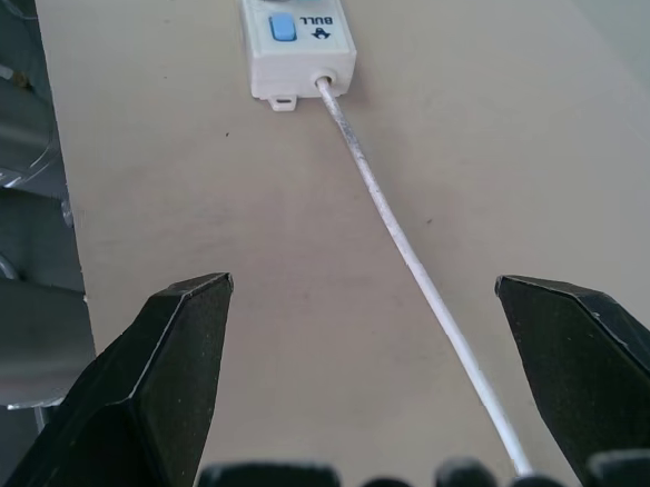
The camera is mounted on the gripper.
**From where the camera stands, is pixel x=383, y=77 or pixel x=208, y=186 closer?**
pixel x=208, y=186

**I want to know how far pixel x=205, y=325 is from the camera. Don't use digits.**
nine centimetres

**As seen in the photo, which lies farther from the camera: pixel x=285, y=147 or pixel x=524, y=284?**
pixel x=285, y=147

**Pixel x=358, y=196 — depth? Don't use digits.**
twenty-four centimetres

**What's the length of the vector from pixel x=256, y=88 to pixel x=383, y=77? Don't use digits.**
nine centimetres

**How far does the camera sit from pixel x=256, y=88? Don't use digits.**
twenty-four centimetres

